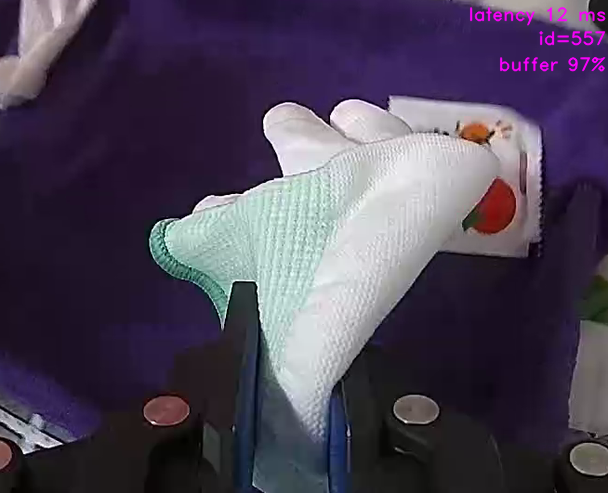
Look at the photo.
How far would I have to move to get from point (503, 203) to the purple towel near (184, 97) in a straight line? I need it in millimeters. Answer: 152mm
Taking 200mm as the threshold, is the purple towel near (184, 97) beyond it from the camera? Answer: yes
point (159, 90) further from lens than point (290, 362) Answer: yes
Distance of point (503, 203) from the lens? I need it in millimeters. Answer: 201mm
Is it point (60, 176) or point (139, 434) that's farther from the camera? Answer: point (60, 176)
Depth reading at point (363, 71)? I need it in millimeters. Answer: 244mm
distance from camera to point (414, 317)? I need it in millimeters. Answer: 193mm
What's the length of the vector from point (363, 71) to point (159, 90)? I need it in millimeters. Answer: 99mm
